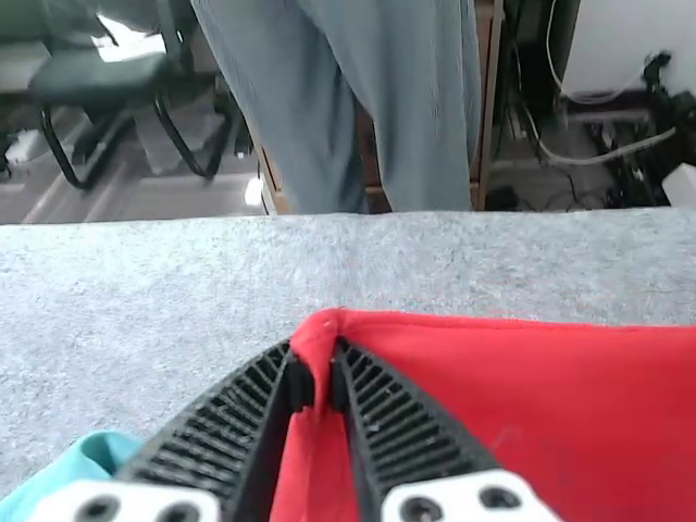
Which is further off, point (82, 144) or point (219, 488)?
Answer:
Point (82, 144) is the more distant one.
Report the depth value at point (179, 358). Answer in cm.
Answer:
Approximately 33.3 centimeters.
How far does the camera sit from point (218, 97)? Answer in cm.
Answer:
Estimated at 188.0 centimeters.
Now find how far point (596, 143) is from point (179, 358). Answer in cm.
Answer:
It comes to 144.6 centimeters.
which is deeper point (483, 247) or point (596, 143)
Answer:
Point (596, 143), by depth.
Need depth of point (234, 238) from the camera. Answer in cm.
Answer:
Point (234, 238) sits about 40.0 centimeters away.
